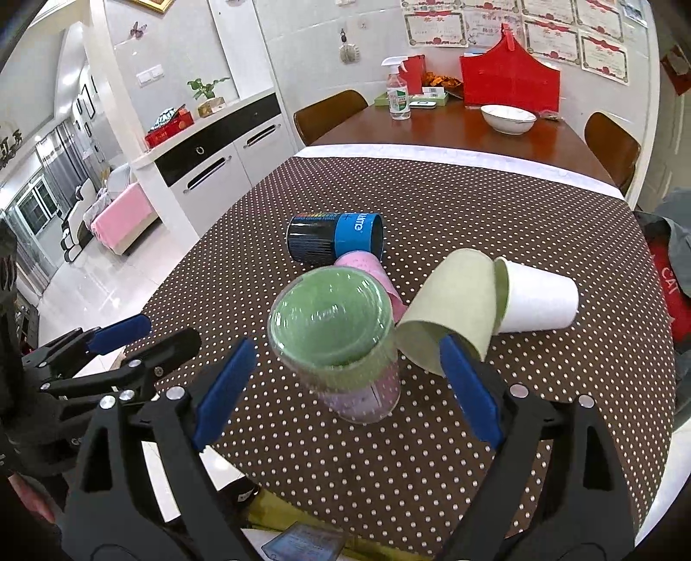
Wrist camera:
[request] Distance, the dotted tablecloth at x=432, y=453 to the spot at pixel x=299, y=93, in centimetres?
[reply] around 168.8 cm
